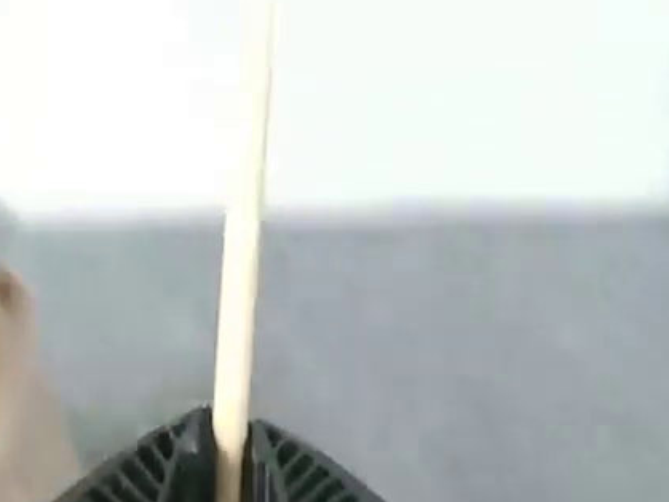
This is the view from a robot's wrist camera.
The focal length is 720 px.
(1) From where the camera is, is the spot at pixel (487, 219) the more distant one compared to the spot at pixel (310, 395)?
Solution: yes
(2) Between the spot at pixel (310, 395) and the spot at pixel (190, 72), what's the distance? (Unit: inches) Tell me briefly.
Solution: It's about 8.4 inches.
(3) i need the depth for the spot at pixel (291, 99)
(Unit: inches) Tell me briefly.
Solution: Approximately 17.8 inches.
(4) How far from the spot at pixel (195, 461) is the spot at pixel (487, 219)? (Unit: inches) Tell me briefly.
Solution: 16.0 inches
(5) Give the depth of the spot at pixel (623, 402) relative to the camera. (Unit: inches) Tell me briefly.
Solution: It's 14.6 inches away.
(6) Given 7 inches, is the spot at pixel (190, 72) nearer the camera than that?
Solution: no
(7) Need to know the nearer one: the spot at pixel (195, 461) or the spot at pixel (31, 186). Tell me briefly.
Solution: The spot at pixel (195, 461) sits closer.
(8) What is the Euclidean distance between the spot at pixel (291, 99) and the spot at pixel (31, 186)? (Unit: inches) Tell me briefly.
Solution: Somewhere around 7.4 inches.
